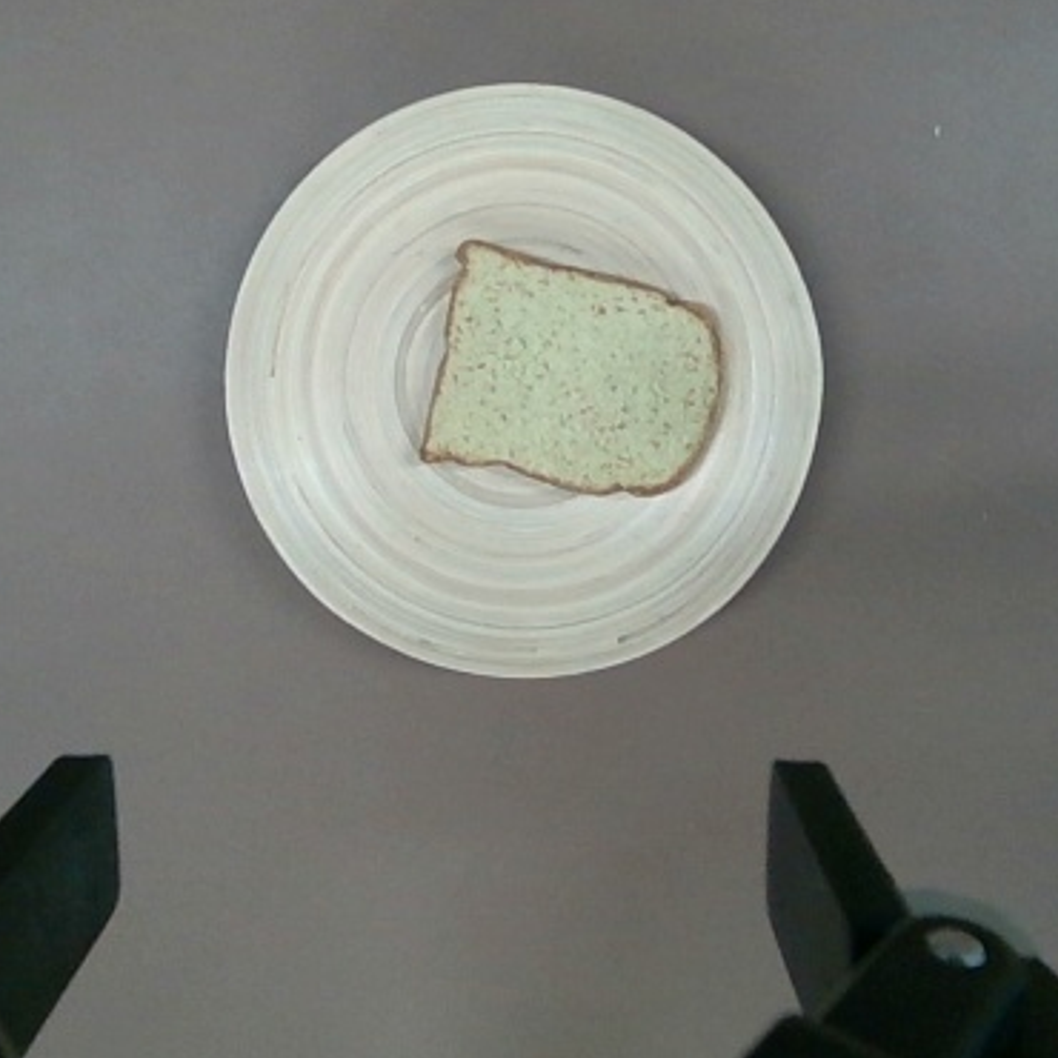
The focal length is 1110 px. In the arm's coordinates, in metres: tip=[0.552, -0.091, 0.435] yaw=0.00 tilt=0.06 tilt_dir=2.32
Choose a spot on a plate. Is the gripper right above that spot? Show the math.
Plate: at (493, 573)
Going straight down, the gripper lands at: (525, 486)
Error right in the image ≈ -0.018 m
Error up in the image ≈ -0.045 m
Image right, in the arm's axes = (cos(yaw), sin(yaw)) = (cos(0.00), sin(0.00)) = (1.000, 0.000)
Image up, in the arm's axes = (-sin(yaw), cos(yaw)) = (0.000, 1.000)
Move = error right × image right + error up × image up = -0.018 × (1.000, 0.000) + (-0.045) × (0.000, 1.000) = (-0.018, -0.045) m
Goal = tip + move = (0.552, -0.091) + (-0.018, -0.045) = (0.534, -0.136) m
Distance to move = √((-0.018)² + (-0.045)²) = 0.048 m
Lined up (within 0.02 m)? 0.048 ≥ 0.02, so no
